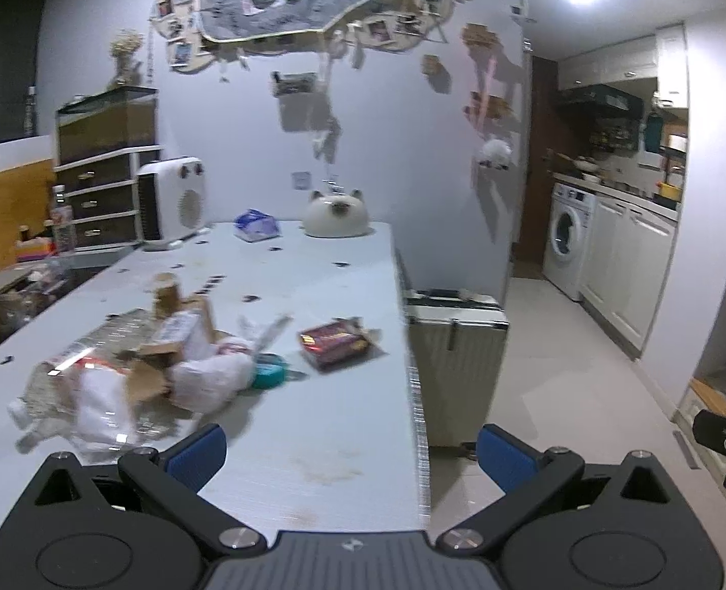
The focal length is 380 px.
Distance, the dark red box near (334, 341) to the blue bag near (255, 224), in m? Roughly 0.603 m.
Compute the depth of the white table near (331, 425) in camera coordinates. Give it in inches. Depth: 13.6 in.
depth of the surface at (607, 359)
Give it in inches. It's 73.5 in away.
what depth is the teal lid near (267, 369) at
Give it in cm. The depth is 40.1 cm.
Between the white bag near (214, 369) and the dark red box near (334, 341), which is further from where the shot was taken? That's the dark red box.
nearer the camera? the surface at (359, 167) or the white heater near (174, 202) It looks like the white heater near (174, 202) is nearer.
